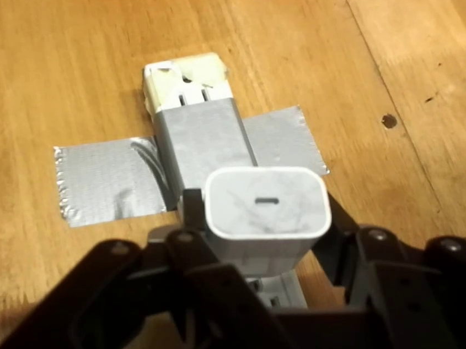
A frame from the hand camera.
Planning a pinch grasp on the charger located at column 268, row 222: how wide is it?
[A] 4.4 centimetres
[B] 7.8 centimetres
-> A
